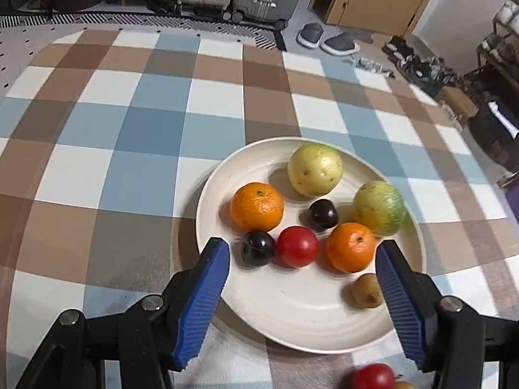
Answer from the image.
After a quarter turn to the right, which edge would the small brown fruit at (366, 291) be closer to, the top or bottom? bottom
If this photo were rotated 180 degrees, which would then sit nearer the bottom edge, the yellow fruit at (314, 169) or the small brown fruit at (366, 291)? the yellow fruit
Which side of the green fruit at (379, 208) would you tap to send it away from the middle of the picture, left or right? left
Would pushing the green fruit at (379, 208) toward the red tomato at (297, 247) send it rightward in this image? no
